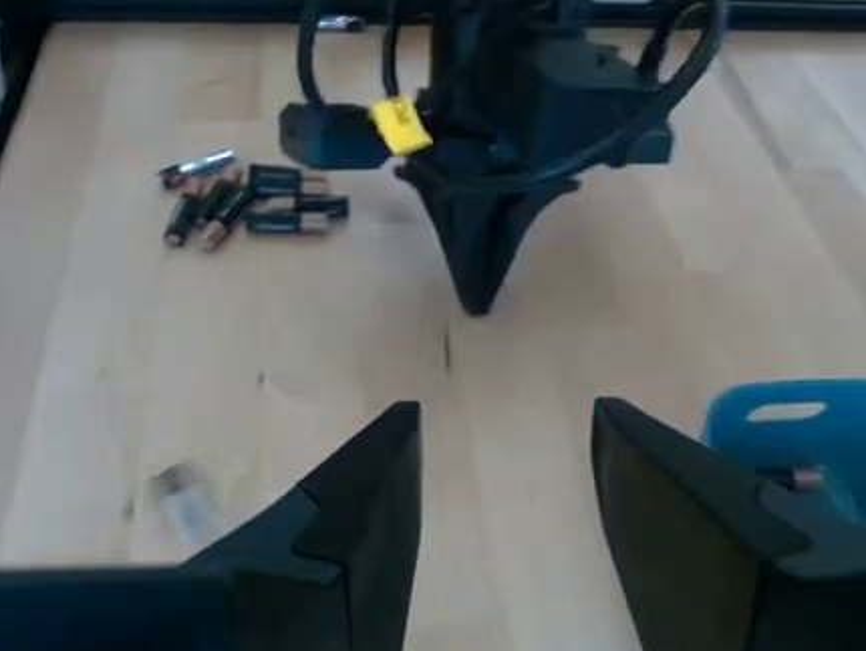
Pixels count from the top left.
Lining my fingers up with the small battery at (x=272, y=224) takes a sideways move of 10.4 centimeters left.
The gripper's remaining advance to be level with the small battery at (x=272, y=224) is 25.1 centimeters.
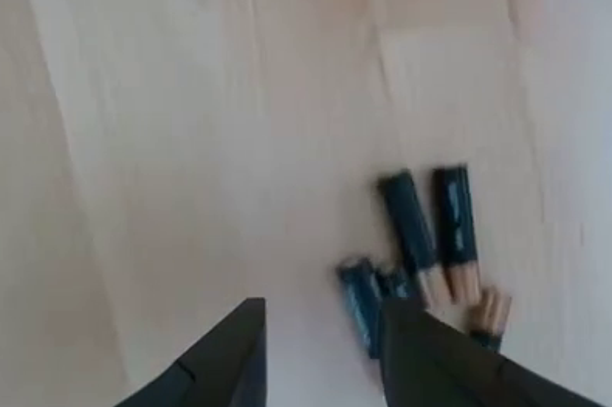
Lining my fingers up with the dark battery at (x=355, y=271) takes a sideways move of 1.5 centimeters right.
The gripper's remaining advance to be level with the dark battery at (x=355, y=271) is 4.2 centimeters.
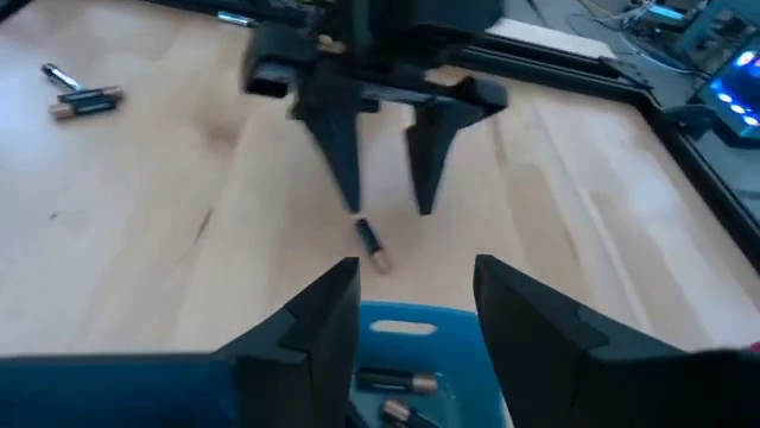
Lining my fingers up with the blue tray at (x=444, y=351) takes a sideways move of 2.4 centimeters right.
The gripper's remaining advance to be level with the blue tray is 7.1 centimeters.
